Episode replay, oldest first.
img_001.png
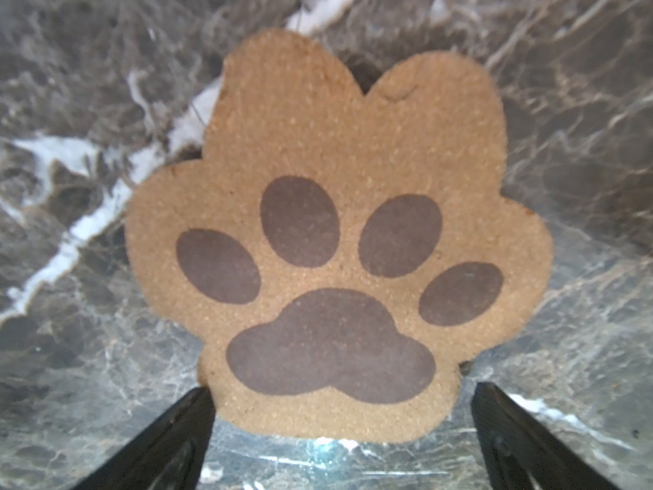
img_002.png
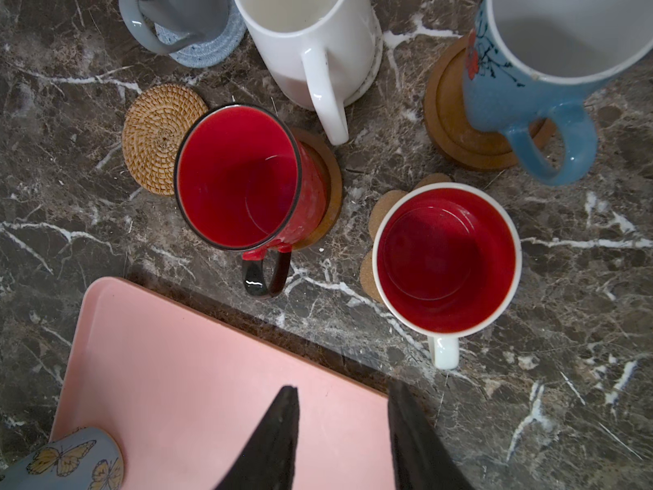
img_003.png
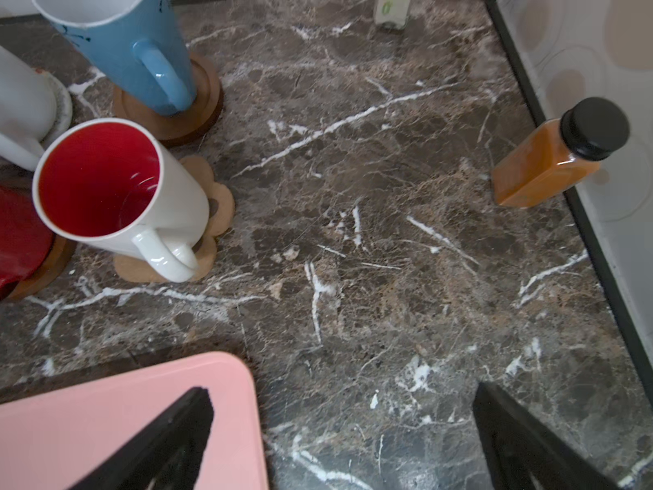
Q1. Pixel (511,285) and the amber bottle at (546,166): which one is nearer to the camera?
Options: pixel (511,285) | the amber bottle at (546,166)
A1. the amber bottle at (546,166)

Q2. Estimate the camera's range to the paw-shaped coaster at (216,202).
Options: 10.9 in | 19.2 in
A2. 10.9 in

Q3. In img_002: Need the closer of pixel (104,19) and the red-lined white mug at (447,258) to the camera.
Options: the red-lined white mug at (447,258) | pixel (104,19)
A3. the red-lined white mug at (447,258)

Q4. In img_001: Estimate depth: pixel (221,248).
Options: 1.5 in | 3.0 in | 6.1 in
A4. 3.0 in

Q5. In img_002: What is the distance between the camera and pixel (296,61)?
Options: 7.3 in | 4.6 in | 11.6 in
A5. 7.3 in

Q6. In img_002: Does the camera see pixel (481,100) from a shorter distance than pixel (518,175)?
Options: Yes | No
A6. Yes

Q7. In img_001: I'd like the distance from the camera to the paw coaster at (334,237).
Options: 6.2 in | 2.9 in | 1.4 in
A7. 2.9 in

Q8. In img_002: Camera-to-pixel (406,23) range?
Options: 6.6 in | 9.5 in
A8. 9.5 in

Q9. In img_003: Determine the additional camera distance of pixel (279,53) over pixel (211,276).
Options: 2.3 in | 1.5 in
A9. 2.3 in

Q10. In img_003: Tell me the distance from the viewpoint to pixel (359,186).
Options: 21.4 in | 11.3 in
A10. 11.3 in

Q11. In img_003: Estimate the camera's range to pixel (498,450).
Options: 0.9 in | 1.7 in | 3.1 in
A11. 3.1 in

